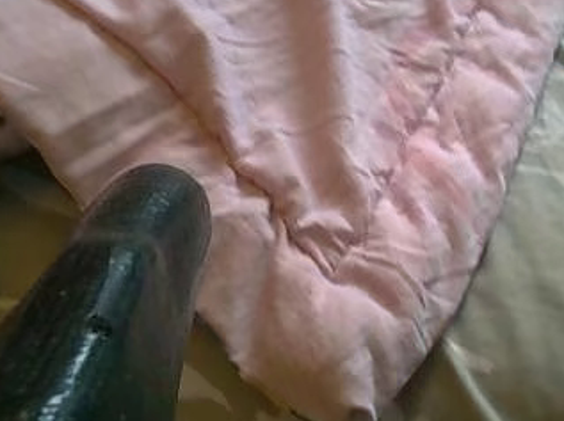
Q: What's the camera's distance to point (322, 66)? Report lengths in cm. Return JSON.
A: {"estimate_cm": 32}
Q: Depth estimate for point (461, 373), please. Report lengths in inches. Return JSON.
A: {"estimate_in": 11}
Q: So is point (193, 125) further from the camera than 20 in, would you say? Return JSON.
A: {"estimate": false}
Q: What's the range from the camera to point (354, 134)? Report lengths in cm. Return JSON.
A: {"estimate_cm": 30}
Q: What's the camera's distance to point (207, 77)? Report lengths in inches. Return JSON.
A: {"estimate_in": 11}
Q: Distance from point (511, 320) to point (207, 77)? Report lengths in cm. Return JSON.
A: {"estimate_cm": 16}
